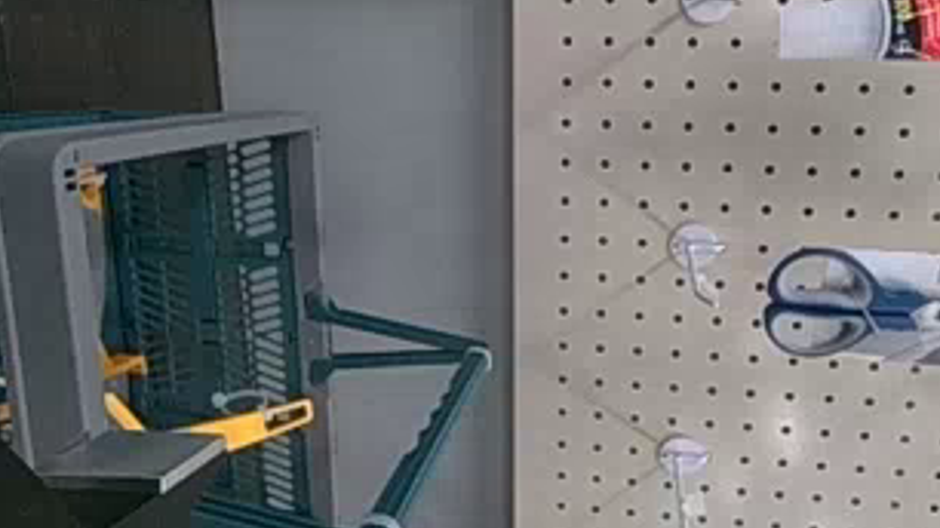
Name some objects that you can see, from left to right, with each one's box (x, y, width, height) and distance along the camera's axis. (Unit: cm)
1. yellow plastic clip: [101, 353, 46, 28], 44.8 cm
2. yellow plastic clip: [175, 399, 138, 55], 41.8 cm
3. white pegboard hook: [670, 221, 55, 86], 48.4 cm

